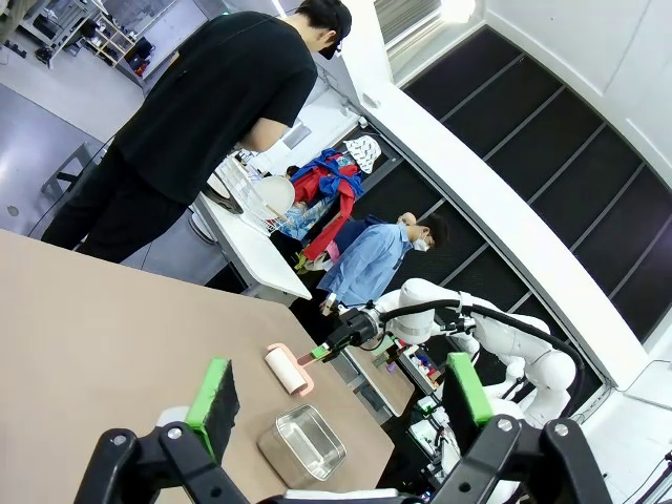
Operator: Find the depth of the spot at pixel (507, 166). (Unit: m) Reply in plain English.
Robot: Roughly 4.04 metres.
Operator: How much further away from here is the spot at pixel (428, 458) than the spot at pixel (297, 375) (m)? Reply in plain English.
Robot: Approximately 0.98 metres.
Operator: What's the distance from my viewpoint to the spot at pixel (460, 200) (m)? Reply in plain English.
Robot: 4.17 metres from the camera.
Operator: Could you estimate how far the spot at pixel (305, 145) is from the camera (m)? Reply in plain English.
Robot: I'd say 4.80 metres.
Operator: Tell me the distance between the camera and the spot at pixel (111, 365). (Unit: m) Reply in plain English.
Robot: It's about 0.41 metres away.
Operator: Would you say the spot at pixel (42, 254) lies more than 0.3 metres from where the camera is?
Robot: yes
